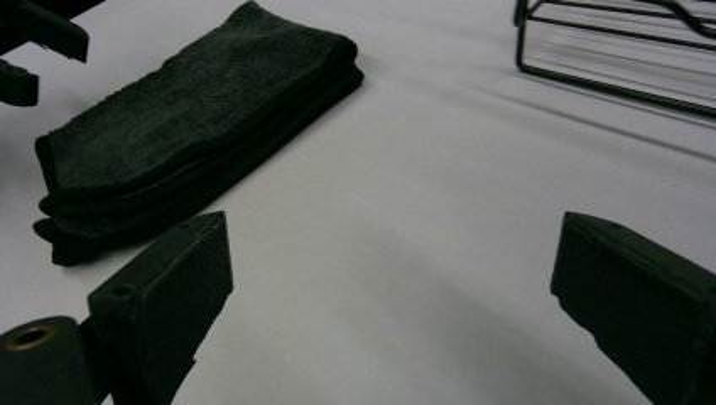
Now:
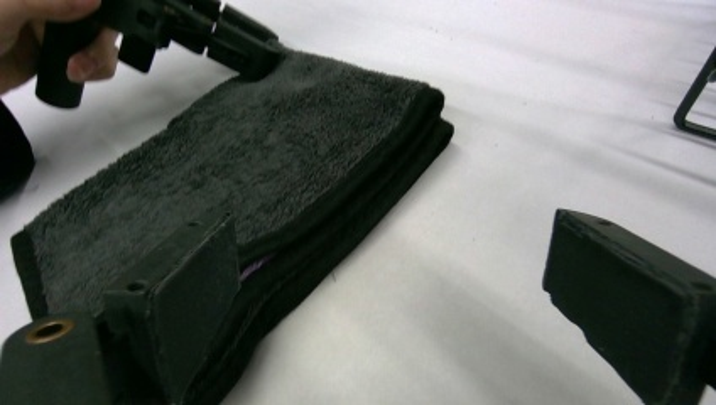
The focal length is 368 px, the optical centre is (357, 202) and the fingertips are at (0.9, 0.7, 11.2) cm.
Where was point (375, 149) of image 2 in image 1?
[298, 81]
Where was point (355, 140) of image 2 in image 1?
[286, 75]
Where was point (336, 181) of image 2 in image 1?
[264, 102]
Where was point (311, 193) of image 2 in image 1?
[245, 110]
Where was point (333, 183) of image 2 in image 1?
[262, 103]
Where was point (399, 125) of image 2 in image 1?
[318, 66]
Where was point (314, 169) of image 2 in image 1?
[252, 94]
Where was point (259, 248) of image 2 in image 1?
[203, 146]
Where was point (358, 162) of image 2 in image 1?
[283, 90]
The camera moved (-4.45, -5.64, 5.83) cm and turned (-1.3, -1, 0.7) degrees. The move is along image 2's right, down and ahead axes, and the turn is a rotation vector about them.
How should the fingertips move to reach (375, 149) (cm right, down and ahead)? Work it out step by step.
In image 1: (298, 81)
Lens distortion: small
Corrected for the turn = (298, 81) rotated by (1.3, 1, -0.7) degrees = (303, 73)
Parallax in y = 73 − 149 = -76 px
Pixels from centre = 73 − 202 = -129 px
Depth = (focal length × move down − pixels from centre × move ahead) / parallax = (368 × (-5.64) − (-129) × 5.83) / (-76) = (-2075.52 − (-752.07)) / (-76) = -1323.45 / (-76) = 17.4 cm
Right of the camera = (x − centre x) × depth / focal length = (375 − 357) × 17.4 / 368 = 0.9 cm
Down from the camera = (y − centre y) × depth / focal length = (149 − 202) × 17.4 / 368 = -2.5 cm
Offset = (right, down, depth) − fingertips = (0.9, -2.5, 17.4) − (0.9, 0.7, 11.2) = (0.0, -3.2, 6.2) cm
Would the fingertips close on that exact spot? no
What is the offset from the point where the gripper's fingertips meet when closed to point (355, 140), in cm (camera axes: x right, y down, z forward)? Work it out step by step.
In image 1: (286, 75)
Lens distortion: small
Corrected for the turn = (286, 75) rotated by (1.3, 1, -0.7) degrees = (290, 67)
Parallax in y = 67 − 140 = -73 px
Pixels from centre = 67 − 202 = -135 px
Depth = (focal length × move down − pixels from centre × move ahead) / parallax = (368 × (-5.64) − (-135) × 5.83) / (-73) = (-2075.52 − (-787.05)) / (-73) = -1288.47 / (-73) = 17.7 cm
Right of the camera = (x − centre x) × depth / focal length = (355 − 357) × 17.7 / 368 = -0.1 cm
Down from the camera = (y − centre y) × depth / focal length = (140 − 202) × 17.7 / 368 = -3.0 cm
Offset = (right, down, depth) − fingertips = (-0.1, -3.0, 17.7) − (0.9, 0.7, 11.2) = (-1.0, -3.7, 6.5) cm
Would the fingertips close on that exact spot? no
